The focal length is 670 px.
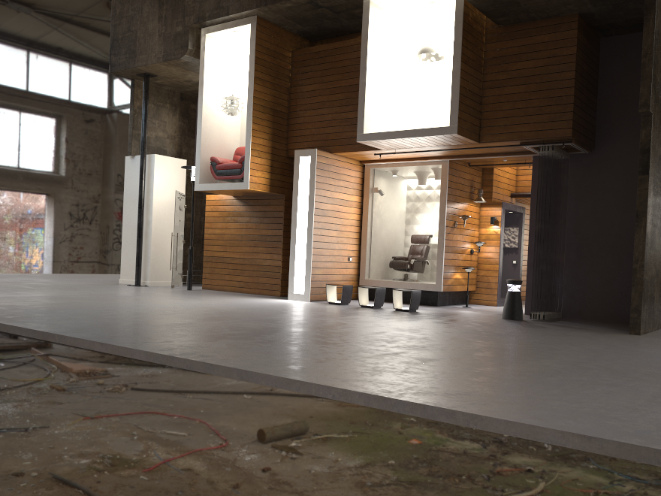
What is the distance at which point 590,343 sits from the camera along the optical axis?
8.32 metres

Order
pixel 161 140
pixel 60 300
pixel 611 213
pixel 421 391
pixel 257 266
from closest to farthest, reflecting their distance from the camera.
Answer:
1. pixel 421 391
2. pixel 60 300
3. pixel 611 213
4. pixel 257 266
5. pixel 161 140

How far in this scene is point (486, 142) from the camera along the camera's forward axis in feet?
39.0

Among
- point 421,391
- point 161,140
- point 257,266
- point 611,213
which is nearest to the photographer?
point 421,391

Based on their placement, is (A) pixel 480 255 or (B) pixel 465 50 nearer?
(B) pixel 465 50

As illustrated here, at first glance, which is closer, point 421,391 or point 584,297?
point 421,391

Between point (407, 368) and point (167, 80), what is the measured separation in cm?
1283

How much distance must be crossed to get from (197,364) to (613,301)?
28.7ft

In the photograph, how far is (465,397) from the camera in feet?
15.1

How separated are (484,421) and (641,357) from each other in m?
4.00

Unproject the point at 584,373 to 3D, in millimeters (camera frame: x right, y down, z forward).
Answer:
(2264, 1119, 5960)

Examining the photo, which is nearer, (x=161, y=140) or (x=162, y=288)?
(x=162, y=288)

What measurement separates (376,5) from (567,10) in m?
3.41

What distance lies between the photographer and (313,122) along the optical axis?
14154 millimetres

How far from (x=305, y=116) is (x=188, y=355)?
30.5 ft

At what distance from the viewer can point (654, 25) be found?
963 centimetres

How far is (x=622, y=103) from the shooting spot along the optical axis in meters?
11.9

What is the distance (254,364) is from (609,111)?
9.20 m

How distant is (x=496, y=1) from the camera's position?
1069 cm

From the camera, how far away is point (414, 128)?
13.6 m

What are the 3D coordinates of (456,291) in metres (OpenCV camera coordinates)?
(2.75, 0.96, 14.59)

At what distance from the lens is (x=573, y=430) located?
3834 millimetres

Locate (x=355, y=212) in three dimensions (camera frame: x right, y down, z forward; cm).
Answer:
(55, -78, 1465)
